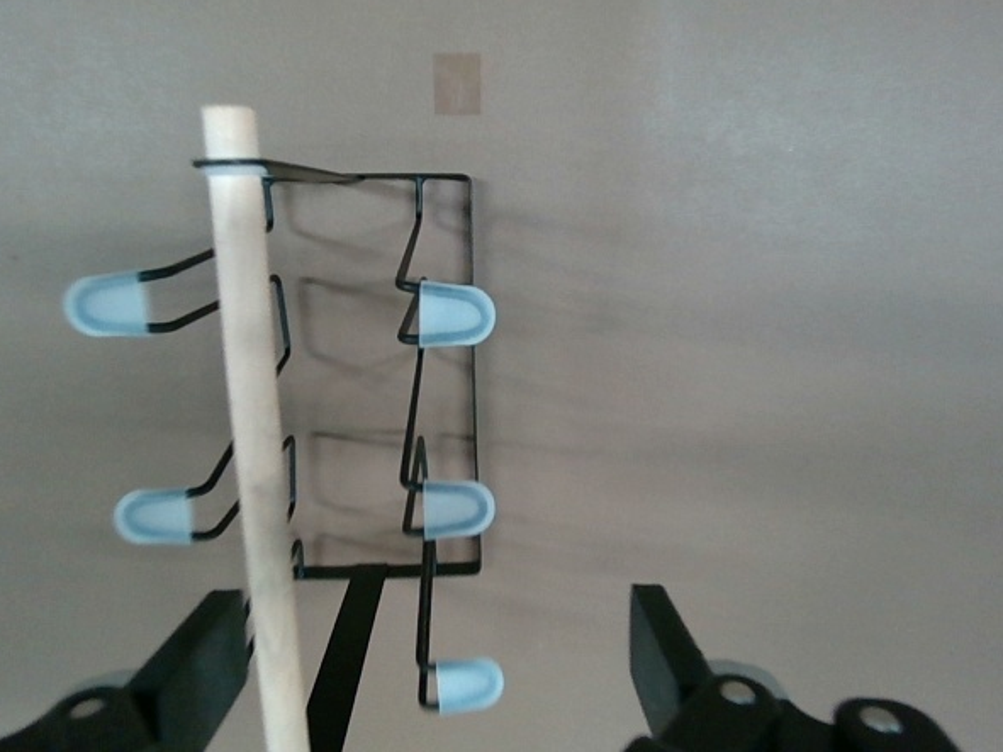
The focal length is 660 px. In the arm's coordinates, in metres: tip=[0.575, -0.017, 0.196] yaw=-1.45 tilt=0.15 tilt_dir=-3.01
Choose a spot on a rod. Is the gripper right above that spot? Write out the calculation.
Rod: pixel (257, 430)
Going straight down, the gripper lands at: (451, 491)
Error right in the image ≈ -0.051 m
Error up in the image ≈ 0.036 m
Image right, in the arm's axes = (cos(yaw), sin(yaw)) = (cos(-1.45), sin(-1.45)) = (0.121, -0.993)
Image up, in the arm's axes = (-sin(yaw), cos(yaw)) = (0.993, 0.121)
Move = error right × image right + error up × image up = -0.051 × (0.121, -0.993) + 0.036 × (0.993, 0.121) = (0.030, 0.055) m
Target = tip + move = (0.575, -0.017) + (0.030, 0.055) = (0.605, 0.038) m
Distance to move = √(0.030² + 0.055²) = 0.063 m
Lined up (within 0.02 m)? 0.063 ≥ 0.02, so no
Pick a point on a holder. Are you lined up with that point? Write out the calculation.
Holder: pixel (455, 316)
Going straight down, the gripper lands at: (451, 491)
Error right in the image ≈ 0.003 m
Error up in the image ≈ 0.060 m
Image right, in the arm's axes = (cos(yaw), sin(yaw)) = (cos(-1.45), sin(-1.45)) = (0.121, -0.993)
Image up, in the arm's axes = (-sin(yaw), cos(yaw)) = (0.993, 0.121)
Move = error right × image right + error up × image up = 0.003 × (0.121, -0.993) + 0.060 × (0.993, 0.121) = (0.060, 0.004) m
Target = tip + move = (0.575, -0.017) + (0.060, 0.004) = (0.635, -0.013) m
Distance to move = √(0.060² + 0.004²) = 0.060 m
Lined up (within 0.02 m)? 0.060 ≥ 0.02, so no
